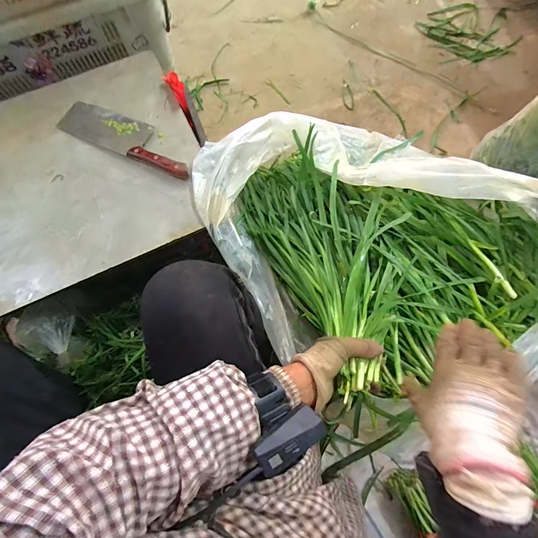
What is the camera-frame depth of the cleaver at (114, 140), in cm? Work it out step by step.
Edge pixels: (60, 118), (188, 168)
Real span across the line of sight ≈ 24.8 cm
Span in pixels = √((188 - 60)² + (168 - 118)²) = 137 px
Focal length ≈ 310 px
Distance = focal length · real span / span in pixels = 310 · 24.8 / 137 = 56.1 cm
